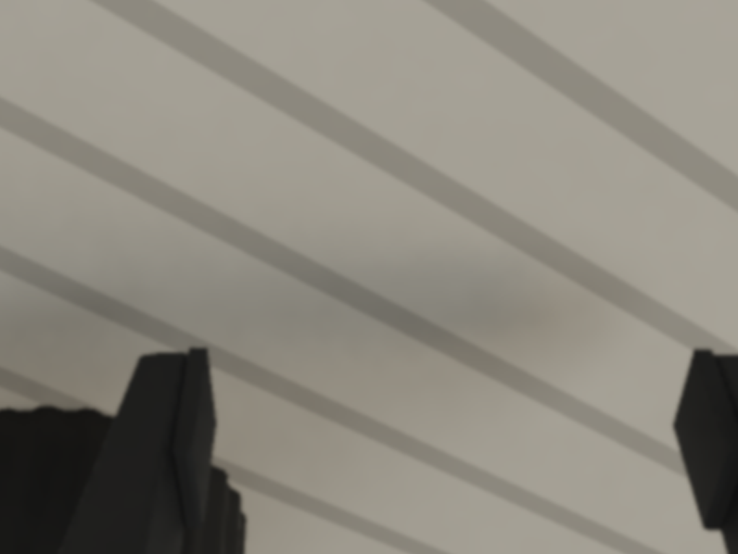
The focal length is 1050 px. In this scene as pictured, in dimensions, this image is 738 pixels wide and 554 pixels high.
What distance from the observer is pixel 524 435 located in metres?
0.152

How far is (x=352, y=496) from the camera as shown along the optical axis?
0.525ft

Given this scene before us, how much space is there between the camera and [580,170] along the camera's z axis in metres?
0.120

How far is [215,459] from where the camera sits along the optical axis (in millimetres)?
153

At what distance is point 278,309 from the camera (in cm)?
13.3

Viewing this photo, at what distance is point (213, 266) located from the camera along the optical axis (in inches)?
5.02

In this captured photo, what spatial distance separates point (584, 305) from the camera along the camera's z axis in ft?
0.441

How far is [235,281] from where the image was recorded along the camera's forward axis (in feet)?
0.424

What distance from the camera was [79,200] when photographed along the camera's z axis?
12.0 centimetres
